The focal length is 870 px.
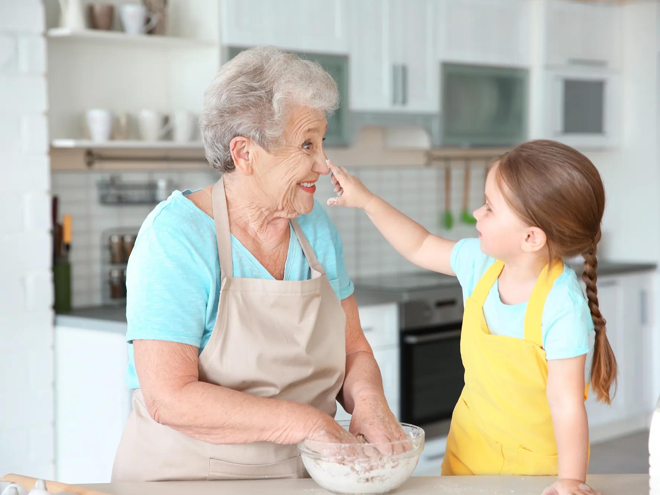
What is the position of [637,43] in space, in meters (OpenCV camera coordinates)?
(1.70, -1.13, 4.80)

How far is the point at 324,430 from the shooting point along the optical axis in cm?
142

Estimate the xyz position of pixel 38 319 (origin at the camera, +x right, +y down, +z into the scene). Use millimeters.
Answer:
(-985, 243, 2939)

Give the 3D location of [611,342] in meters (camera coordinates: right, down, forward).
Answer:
(1.44, 0.48, 4.45)

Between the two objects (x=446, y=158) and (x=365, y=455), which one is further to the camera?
(x=446, y=158)

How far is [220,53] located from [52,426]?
1.49 m

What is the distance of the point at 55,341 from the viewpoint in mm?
3000

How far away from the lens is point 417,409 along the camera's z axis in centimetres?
358

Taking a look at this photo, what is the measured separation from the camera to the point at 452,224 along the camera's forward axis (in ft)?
15.0

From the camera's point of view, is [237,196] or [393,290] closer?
[237,196]

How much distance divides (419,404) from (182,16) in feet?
6.02

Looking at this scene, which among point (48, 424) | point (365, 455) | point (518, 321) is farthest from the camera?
point (48, 424)

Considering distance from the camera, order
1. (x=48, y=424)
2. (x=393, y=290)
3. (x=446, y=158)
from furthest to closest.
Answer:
(x=446, y=158) > (x=393, y=290) > (x=48, y=424)

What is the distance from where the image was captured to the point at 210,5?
332 centimetres

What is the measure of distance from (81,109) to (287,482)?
2.19 meters

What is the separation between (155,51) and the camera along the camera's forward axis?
11.4 ft

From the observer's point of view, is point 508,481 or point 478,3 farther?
point 478,3

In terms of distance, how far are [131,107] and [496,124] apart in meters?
1.85

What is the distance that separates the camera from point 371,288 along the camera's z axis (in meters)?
3.81

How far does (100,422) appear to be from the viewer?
116 inches

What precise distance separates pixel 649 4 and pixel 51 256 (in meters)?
3.48

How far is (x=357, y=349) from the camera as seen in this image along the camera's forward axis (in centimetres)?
179

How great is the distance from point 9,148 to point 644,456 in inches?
129
